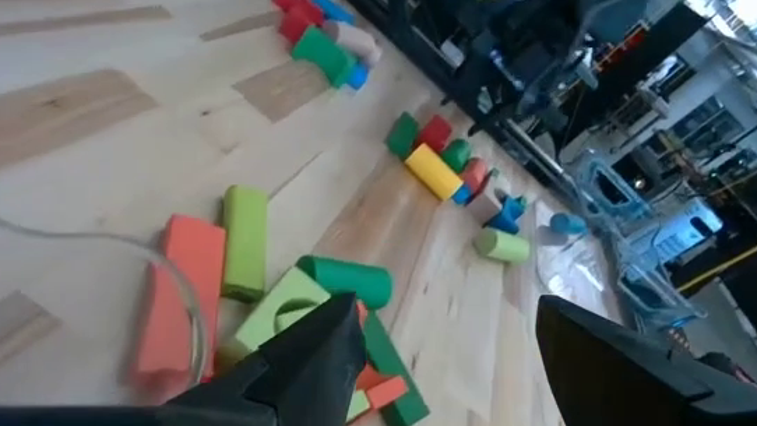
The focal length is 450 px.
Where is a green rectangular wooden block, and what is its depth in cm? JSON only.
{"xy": [243, 213], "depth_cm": 27.3}
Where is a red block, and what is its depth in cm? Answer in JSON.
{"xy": [194, 240], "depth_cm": 23.7}
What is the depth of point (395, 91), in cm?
59.8
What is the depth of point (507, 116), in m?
0.55
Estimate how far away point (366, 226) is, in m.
0.37
